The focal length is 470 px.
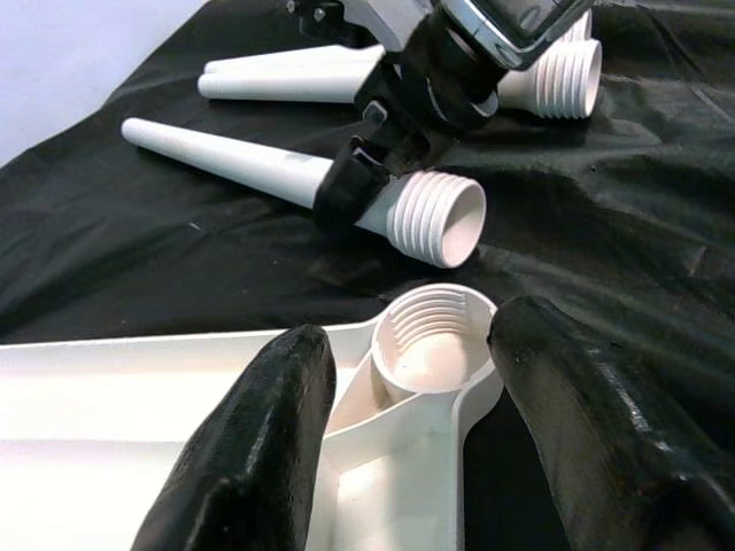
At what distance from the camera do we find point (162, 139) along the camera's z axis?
0.380m

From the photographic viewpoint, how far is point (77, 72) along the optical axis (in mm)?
534

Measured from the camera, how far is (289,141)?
369 millimetres

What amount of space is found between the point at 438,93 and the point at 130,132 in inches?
13.42

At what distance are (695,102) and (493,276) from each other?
170 millimetres

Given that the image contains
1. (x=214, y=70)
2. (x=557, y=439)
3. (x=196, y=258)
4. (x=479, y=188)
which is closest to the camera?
(x=557, y=439)

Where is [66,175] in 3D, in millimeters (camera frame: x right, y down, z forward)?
(-292, -99, 446)

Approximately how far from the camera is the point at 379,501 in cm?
17.1

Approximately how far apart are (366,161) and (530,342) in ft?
0.474

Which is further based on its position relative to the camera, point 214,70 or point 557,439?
point 214,70

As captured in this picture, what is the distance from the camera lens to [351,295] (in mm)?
248

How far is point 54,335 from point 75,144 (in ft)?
0.910

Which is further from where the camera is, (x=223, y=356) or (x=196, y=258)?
(x=196, y=258)

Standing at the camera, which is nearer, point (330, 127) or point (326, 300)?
point (326, 300)

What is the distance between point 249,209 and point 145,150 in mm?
184

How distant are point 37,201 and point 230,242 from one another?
0.248 m

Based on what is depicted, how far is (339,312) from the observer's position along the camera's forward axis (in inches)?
9.58

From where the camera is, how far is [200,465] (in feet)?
0.196

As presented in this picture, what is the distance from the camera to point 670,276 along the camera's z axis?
0.210 m

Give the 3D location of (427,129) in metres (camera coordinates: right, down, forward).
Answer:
(0.026, -0.065, 0.205)

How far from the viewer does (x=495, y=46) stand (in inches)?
6.78

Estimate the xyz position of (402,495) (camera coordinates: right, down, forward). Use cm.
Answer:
(1.2, 8.0, 17.0)

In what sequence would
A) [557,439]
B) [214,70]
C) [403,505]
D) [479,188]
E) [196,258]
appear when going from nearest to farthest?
[557,439], [403,505], [479,188], [196,258], [214,70]
